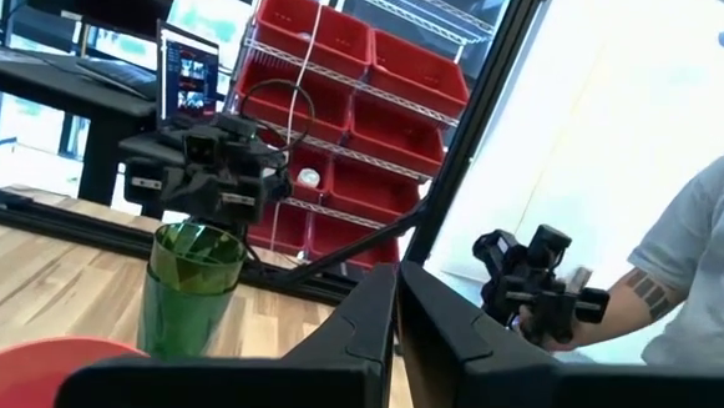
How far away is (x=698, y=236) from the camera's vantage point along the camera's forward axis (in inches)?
25.67

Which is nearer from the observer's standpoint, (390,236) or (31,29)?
(390,236)

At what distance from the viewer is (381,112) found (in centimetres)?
294.2

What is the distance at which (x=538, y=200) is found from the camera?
2.68m

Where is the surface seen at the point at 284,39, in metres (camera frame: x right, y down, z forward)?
(-0.515, -1.091, 2.691)

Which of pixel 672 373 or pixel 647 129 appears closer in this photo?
pixel 672 373

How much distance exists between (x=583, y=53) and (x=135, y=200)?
2773mm

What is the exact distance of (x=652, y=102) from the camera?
99.24 inches

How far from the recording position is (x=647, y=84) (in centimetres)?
251.4

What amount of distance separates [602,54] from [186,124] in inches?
97.13

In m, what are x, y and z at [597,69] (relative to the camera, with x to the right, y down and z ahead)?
(1.462, -0.835, 2.539)

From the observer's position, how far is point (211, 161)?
534 millimetres

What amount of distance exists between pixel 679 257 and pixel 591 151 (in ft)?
7.17

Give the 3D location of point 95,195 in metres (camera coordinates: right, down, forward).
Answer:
(-0.709, -0.023, 1.050)

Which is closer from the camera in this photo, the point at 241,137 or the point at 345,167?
the point at 241,137

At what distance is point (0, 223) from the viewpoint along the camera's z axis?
0.65m

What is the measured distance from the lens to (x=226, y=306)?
41.1cm

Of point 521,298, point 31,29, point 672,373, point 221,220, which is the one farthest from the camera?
point 31,29

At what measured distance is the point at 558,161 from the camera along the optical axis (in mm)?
2632

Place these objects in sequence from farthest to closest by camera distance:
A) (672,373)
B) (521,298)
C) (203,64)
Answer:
(203,64) > (521,298) > (672,373)

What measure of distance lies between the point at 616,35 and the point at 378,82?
1.48 m

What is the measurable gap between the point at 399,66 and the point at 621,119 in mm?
1430

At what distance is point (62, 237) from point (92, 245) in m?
0.05
